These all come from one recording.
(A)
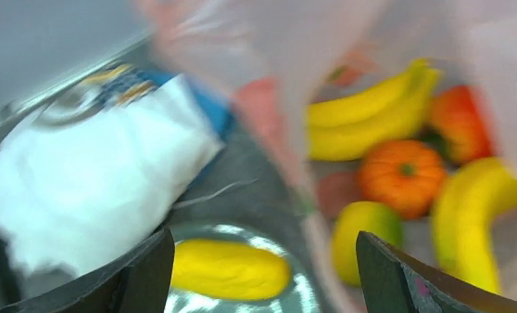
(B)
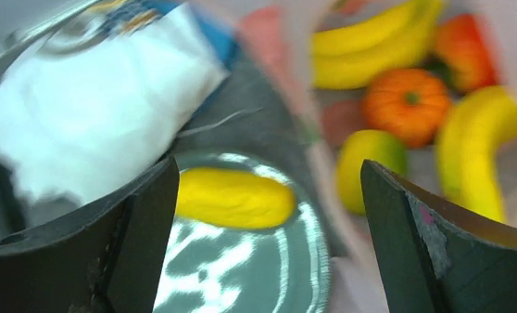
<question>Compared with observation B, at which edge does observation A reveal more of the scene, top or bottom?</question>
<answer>Top.</answer>
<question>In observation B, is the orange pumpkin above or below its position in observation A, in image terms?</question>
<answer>Above.</answer>
